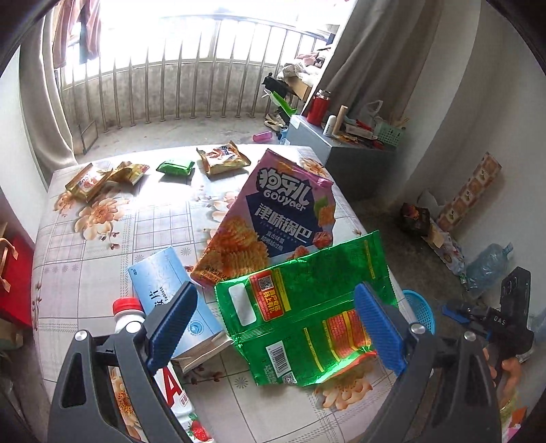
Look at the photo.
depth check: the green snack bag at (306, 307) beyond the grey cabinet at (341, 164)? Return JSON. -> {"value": false}
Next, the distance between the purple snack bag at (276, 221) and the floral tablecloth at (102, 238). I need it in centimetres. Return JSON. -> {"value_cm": 28.9}
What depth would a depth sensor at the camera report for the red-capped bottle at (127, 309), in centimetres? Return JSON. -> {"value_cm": 17.5}
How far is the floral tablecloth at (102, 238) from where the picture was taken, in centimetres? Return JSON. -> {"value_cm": 26.2}
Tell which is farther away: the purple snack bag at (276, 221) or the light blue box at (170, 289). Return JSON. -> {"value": "purple snack bag"}
